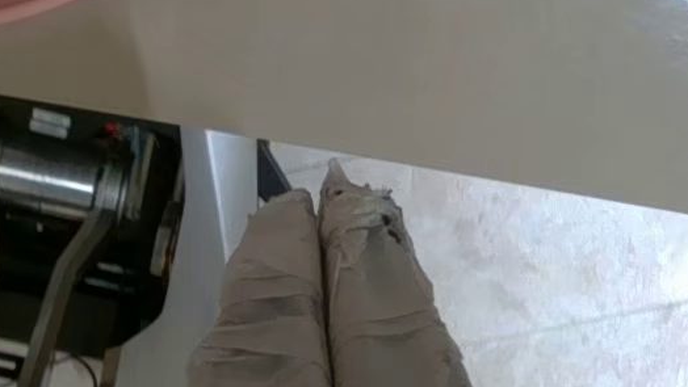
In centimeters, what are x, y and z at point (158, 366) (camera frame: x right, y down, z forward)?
(-23.1, 21.5, 101.6)

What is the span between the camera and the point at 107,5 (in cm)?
20.5

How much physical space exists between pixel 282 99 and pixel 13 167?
765 millimetres

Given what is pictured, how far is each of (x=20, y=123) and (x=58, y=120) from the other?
0.04 m

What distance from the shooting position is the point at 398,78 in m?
0.22

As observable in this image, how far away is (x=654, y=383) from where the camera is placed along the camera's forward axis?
1358 mm

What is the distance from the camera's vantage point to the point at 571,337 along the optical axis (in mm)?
1318

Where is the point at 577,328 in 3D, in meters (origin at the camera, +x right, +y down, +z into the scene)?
(0.350, 0.208, 1.312)

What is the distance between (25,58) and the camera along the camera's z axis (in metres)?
0.21

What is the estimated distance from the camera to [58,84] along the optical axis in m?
0.21

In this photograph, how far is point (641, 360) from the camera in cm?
134.1

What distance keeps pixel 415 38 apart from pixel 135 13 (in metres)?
0.07

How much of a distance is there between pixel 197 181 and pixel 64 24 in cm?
72.5

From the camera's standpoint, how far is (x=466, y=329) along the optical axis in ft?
4.27

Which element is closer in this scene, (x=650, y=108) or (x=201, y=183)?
(x=650, y=108)

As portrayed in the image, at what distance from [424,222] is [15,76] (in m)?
1.03

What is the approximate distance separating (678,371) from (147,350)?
2.742 feet

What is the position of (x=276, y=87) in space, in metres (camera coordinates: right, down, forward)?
(-0.018, -0.027, 0.217)

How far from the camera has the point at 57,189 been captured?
3.015ft
